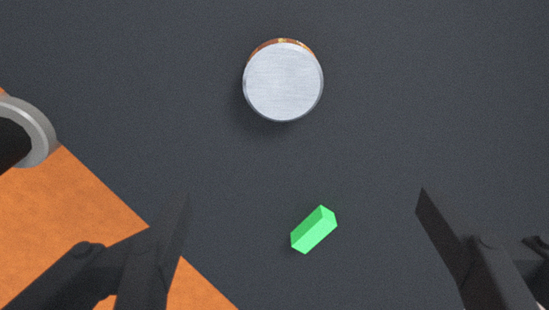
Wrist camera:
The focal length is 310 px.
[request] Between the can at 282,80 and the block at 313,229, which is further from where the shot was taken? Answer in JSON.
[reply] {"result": "block"}
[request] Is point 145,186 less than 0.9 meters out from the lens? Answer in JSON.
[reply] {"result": true}
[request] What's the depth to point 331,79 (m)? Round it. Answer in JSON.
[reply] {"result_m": 0.36}
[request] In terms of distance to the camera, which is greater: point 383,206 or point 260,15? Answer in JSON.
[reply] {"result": "point 383,206"}
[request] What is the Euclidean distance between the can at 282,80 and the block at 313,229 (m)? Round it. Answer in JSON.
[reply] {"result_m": 0.22}
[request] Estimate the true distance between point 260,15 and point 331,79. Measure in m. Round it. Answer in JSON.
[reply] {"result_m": 0.11}
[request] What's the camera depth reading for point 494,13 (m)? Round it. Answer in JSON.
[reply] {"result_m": 0.33}
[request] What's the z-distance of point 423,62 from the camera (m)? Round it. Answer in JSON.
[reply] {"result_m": 0.35}
